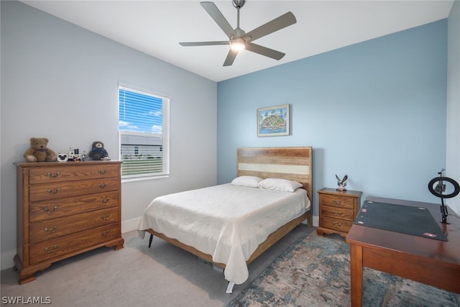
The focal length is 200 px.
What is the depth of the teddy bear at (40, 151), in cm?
221.5
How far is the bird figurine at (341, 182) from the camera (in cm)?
308.1
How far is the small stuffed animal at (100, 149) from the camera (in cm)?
275.6
